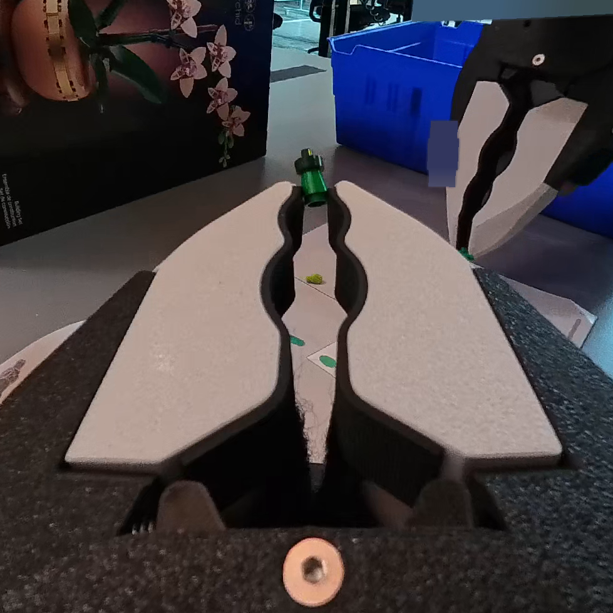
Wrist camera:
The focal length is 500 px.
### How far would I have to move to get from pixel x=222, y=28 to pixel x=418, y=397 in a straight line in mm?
~352 mm

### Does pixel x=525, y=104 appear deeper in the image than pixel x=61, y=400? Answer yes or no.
Yes

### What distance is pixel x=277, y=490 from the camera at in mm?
~191 mm

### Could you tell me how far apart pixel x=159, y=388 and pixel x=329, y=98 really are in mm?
~626 mm

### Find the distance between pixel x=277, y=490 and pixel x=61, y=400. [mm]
~128 mm

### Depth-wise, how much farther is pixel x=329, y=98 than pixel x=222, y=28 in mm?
~289 mm

